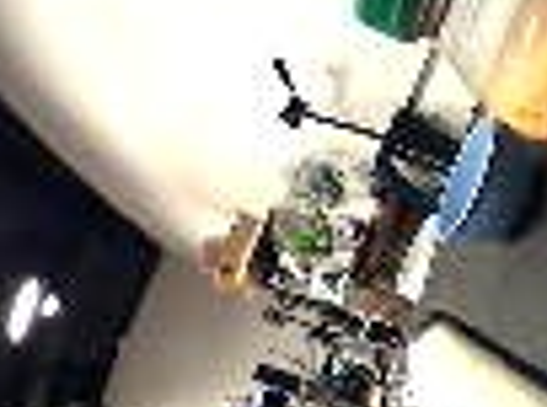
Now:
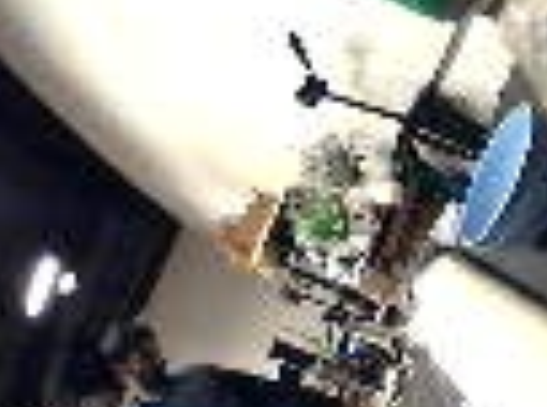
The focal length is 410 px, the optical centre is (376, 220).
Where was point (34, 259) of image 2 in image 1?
[18, 282]
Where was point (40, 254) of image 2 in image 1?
[23, 277]
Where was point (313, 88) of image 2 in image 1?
[296, 109]
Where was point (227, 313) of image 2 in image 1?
[211, 336]
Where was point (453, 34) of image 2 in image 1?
[425, 60]
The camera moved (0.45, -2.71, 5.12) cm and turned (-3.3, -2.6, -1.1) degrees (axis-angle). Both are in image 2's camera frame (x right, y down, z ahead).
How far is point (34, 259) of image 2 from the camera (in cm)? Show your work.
Match in image 1: (18, 282)
Lens distortion: too large to triangulate
Depth ≈ 347.5 cm
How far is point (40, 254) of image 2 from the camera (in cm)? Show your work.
Match in image 1: (23, 277)
Lens distortion: too large to triangulate
Depth ≈ 354.3 cm
